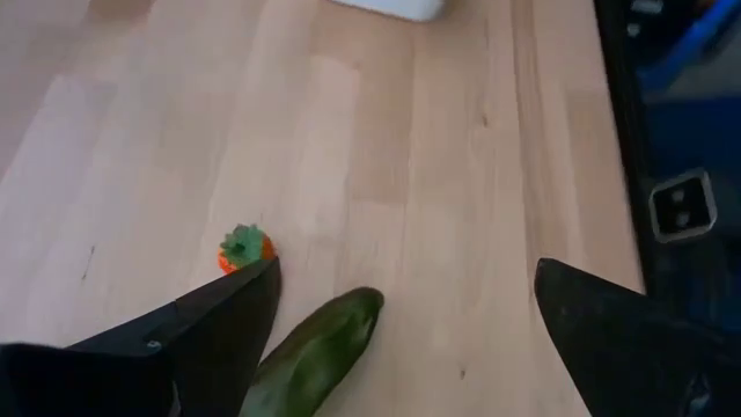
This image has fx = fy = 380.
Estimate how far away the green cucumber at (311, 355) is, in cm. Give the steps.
Actual size ≈ 4.0 cm
Endpoints: (287, 336), (341, 379)
Apparent size = sqrt((341 - 287)^2 + (379 - 336)^2) = 69 px
Depth = focal length * actual size / apparent size = 380 * 4.0 / 69 = 22.0 cm
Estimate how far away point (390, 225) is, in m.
0.278
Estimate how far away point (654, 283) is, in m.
0.281
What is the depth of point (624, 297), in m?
0.078
